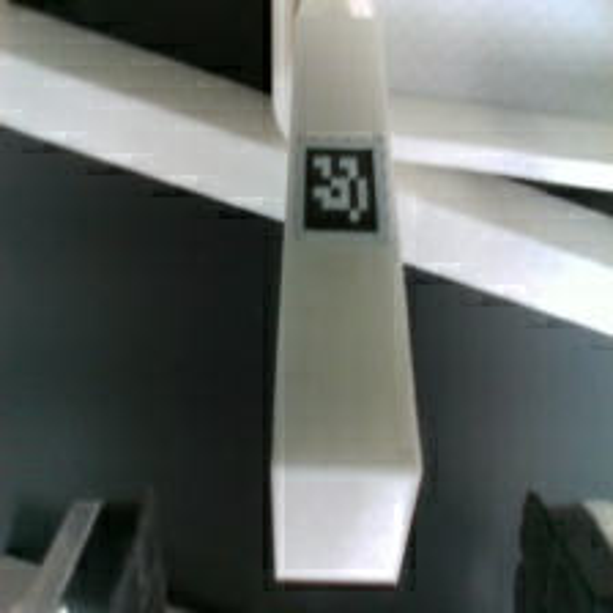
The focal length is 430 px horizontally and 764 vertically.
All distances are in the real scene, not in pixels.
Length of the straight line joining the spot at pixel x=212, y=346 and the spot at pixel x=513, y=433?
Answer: 201 mm
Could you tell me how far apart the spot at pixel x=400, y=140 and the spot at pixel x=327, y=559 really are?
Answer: 124 mm
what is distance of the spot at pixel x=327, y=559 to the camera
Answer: 102 mm
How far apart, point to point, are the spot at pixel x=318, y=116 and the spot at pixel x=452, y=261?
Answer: 99 mm
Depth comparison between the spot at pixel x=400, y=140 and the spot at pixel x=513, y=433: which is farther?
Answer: The spot at pixel x=513, y=433
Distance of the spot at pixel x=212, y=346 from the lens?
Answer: 281 mm
